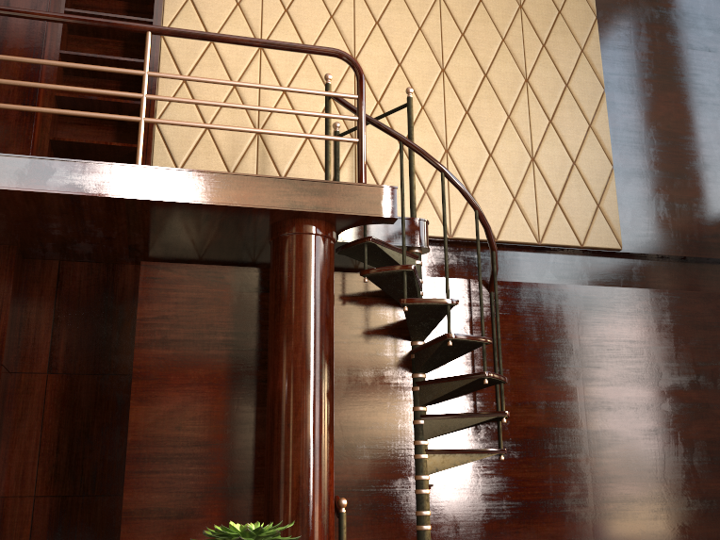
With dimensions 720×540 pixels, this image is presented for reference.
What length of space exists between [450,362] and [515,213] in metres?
1.39

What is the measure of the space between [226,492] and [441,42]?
128 inches

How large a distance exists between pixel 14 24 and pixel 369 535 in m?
3.19

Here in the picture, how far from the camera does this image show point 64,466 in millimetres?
4318

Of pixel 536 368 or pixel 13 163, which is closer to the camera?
pixel 13 163

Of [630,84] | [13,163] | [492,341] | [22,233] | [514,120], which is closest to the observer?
[13,163]

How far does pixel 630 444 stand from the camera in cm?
447

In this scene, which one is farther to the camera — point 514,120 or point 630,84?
point 630,84

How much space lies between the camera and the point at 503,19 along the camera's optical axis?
5.73 metres

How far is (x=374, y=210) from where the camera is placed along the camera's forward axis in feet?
13.0

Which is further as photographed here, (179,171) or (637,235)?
(637,235)

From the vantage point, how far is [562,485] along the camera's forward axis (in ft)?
14.2

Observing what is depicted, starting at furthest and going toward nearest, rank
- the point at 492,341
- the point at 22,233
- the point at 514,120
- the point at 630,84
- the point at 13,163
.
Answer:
1. the point at 630,84
2. the point at 514,120
3. the point at 492,341
4. the point at 22,233
5. the point at 13,163

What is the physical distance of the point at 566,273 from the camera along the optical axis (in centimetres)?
541

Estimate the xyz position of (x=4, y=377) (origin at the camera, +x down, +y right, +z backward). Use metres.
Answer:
(0.53, -1.75, -4.22)

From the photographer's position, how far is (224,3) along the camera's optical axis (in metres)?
5.25

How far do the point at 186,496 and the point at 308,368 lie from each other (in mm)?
820

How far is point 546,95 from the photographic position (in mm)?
5637

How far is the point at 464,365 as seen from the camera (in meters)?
4.37

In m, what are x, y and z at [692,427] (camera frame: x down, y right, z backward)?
(0.87, 1.84, -4.59)

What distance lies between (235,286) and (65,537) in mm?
1485

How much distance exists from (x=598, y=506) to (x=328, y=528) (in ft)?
5.04

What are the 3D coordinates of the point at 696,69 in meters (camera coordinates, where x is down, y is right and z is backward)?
(-1.49, 2.50, -6.06)
